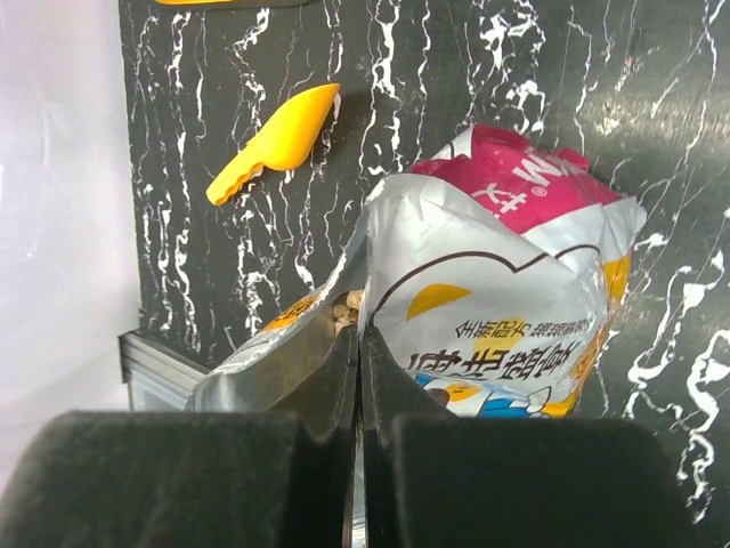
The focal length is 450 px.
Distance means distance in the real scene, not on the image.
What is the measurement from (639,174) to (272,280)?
394 millimetres

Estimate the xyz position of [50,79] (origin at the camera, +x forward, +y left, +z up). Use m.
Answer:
(0.568, 0.404, 0.255)

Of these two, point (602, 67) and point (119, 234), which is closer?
point (602, 67)

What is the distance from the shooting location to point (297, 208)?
0.50m

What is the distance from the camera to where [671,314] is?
0.34 m

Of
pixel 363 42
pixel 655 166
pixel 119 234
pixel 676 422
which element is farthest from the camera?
pixel 119 234

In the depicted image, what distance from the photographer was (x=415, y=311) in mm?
168

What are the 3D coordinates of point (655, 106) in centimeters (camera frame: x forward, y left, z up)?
(31.4, -20.6, 12.2)

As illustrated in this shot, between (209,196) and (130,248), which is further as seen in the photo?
(130,248)

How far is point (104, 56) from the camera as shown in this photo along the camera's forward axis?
0.61 metres

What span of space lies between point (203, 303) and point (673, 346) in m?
0.55

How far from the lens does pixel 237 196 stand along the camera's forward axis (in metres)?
0.54

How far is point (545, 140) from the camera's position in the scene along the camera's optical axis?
14.00 inches

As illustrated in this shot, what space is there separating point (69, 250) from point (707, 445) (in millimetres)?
777

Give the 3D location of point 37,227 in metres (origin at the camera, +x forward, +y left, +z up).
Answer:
(0.599, 0.445, 0.069)

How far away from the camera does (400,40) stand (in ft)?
1.29

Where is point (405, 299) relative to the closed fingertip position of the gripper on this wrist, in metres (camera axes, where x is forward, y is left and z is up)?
(0.014, -0.016, 0.012)

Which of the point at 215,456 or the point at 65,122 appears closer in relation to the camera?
the point at 215,456

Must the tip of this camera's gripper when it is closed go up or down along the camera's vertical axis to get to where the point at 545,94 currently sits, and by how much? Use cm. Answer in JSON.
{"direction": "up", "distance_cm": 16.4}

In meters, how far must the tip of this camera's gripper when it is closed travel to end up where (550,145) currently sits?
0.28

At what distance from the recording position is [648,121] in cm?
31.9

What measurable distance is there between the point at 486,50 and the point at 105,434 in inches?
15.77

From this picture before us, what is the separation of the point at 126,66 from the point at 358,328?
0.62m

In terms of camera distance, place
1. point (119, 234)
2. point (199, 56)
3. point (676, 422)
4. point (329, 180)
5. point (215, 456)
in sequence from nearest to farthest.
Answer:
point (215, 456) → point (676, 422) → point (329, 180) → point (199, 56) → point (119, 234)

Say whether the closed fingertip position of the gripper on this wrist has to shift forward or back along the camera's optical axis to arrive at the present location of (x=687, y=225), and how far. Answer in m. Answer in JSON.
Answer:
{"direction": "forward", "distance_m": 0.173}

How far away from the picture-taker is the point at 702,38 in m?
0.29

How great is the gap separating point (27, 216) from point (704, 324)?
0.76m
